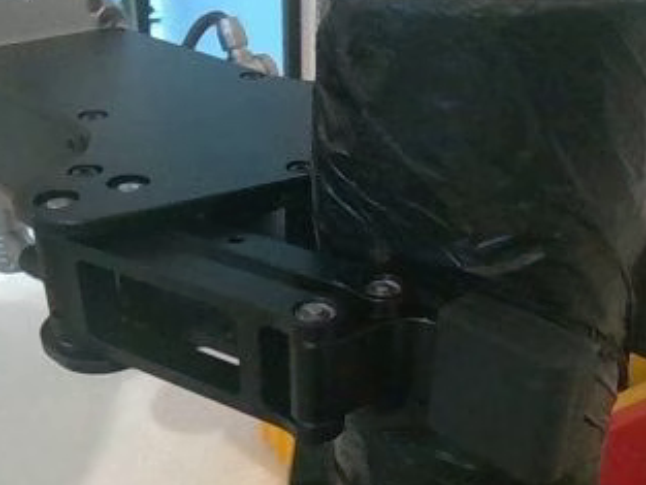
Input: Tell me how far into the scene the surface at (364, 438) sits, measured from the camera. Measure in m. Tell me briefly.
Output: From the lens, the surface at (364, 438) is about 0.124 m away.
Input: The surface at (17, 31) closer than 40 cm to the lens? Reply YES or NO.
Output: YES
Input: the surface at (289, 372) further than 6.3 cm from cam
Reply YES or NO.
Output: YES
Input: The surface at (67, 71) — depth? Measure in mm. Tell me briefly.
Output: The surface at (67, 71) appears at a camera distance of 174 mm.
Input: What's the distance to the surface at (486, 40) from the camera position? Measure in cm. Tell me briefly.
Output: Looking through the camera, the surface at (486, 40) is about 9.3 cm away.
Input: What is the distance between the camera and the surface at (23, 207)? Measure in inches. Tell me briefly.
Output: In camera coordinates, the surface at (23, 207) has a depth of 4.7 in.
